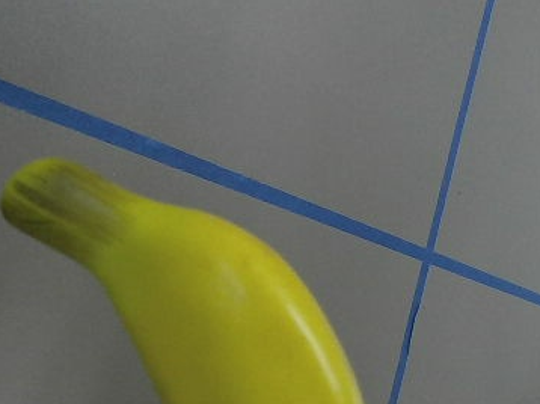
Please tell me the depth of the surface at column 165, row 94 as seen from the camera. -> 36.6 cm
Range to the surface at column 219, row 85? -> 38.9 cm
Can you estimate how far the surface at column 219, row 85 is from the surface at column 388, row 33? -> 15.4 cm
